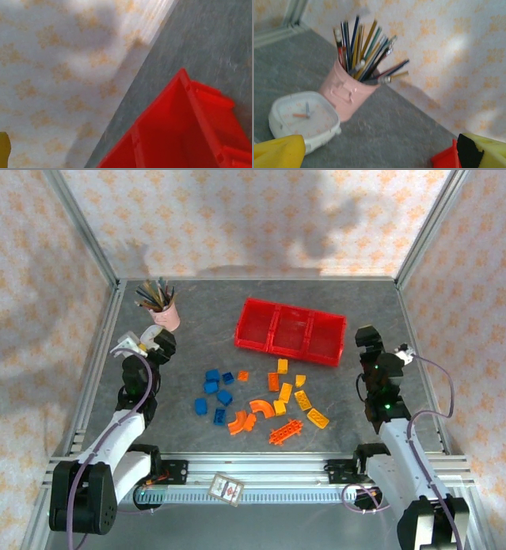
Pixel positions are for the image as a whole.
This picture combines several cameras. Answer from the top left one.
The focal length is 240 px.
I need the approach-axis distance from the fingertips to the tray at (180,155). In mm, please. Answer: Approx. 180 mm.
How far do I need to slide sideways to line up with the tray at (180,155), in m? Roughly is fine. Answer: Right 0.07 m.
